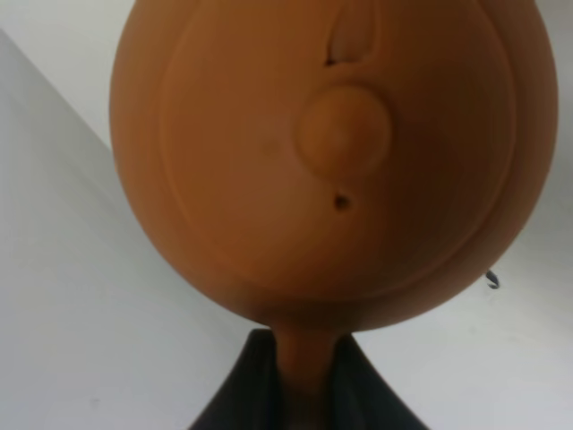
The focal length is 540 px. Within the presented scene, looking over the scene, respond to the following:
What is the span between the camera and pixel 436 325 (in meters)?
0.261

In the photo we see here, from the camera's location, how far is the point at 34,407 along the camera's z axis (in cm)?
41.9

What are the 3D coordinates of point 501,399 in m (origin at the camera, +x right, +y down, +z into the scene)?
(0.101, 0.088, 0.257)

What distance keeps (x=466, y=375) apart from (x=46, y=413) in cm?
32.0

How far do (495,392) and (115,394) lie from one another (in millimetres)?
300

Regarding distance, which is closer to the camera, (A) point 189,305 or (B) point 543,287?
(B) point 543,287

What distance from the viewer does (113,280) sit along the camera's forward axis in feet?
1.456

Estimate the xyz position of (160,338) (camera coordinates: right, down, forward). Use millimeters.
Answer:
(-102, 104, 450)

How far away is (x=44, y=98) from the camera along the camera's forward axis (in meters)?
0.454

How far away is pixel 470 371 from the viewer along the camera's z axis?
262mm

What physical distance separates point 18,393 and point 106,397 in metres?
0.065

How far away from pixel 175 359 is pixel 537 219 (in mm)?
340

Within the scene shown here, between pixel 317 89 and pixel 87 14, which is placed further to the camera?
pixel 87 14

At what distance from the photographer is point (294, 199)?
85 millimetres

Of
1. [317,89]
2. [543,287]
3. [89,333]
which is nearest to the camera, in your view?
[317,89]

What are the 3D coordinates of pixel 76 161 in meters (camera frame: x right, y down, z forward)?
(-0.172, -0.041, 0.451)

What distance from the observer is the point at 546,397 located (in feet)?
0.762

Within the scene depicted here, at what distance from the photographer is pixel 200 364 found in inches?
17.89

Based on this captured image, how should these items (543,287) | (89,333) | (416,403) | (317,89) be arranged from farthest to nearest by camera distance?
(89,333), (416,403), (543,287), (317,89)

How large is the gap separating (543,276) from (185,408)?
1.093 ft

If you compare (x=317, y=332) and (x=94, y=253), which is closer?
(x=317, y=332)

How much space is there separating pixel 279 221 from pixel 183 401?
39.9cm

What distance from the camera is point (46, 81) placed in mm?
457
